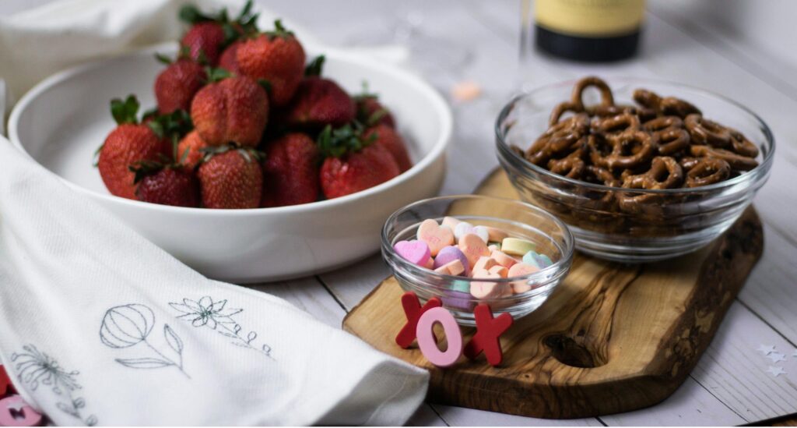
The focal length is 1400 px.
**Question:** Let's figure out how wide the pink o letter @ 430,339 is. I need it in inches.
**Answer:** I'd say 0.8 in.

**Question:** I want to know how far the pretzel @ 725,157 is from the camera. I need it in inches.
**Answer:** Roughly 27.6 in from the viewpoint.

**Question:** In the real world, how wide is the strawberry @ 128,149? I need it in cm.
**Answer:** That'd be about 3.5 cm.

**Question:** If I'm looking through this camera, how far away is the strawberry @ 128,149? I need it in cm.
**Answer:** 73.5 cm.

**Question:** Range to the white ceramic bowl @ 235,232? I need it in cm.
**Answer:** Its depth is about 70.2 cm.

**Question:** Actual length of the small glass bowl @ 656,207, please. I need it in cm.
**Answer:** I'd say 12.9 cm.

